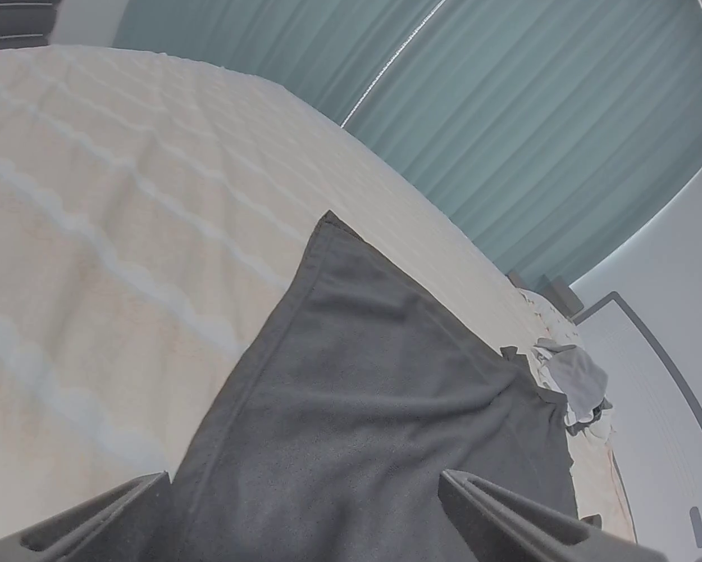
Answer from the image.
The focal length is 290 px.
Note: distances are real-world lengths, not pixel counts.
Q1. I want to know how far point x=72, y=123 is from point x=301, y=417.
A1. 31.5cm.

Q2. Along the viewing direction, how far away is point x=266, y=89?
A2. 87.8cm.

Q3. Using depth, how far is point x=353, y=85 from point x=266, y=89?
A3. 72.1cm.

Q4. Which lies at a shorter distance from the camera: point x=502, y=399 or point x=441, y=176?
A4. Point x=502, y=399.

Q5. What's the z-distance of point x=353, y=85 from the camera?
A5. 142.0cm.

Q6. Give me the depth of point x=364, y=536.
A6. 11.2cm.

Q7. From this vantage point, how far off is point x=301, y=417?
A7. 14.0cm.

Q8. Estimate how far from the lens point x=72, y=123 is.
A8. 17.9cm.

